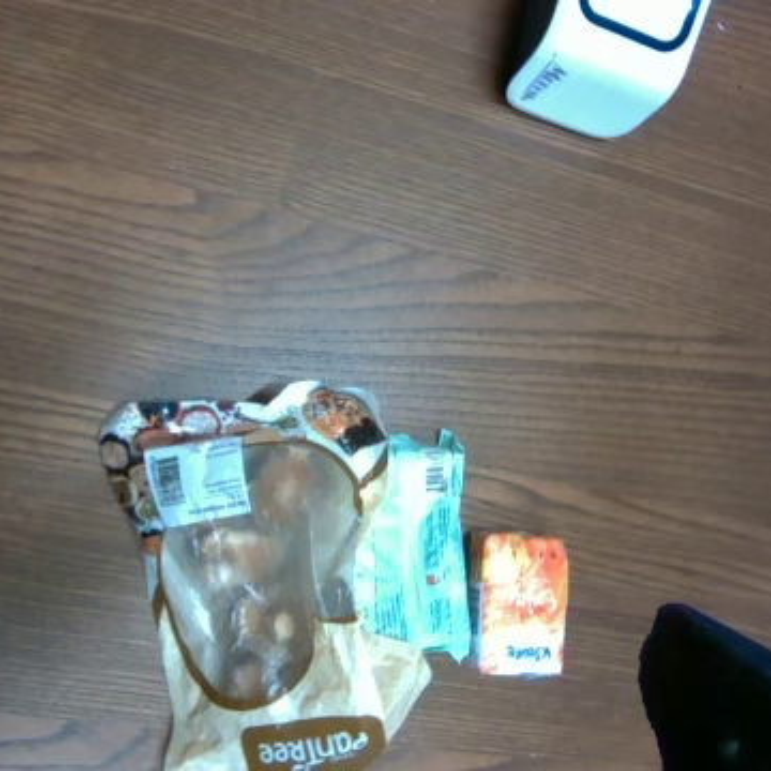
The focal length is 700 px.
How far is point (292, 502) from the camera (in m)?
0.364
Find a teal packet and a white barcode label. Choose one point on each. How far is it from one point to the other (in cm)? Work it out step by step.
Teal packet: at (407, 564), depth ~ 37.4 cm
White barcode label: at (200, 489), depth ~ 34.0 cm
Gap across the image ~ 11.5 cm
Depth gap = 37.4 - 34.0 = 3.4 cm
Straight-line distance = sqrt(gap across the image**2 + depth gap**2) = sqrt(11.5**2 + 3.4**2) = 12.0 cm
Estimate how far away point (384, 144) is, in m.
0.413
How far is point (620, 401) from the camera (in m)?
0.441
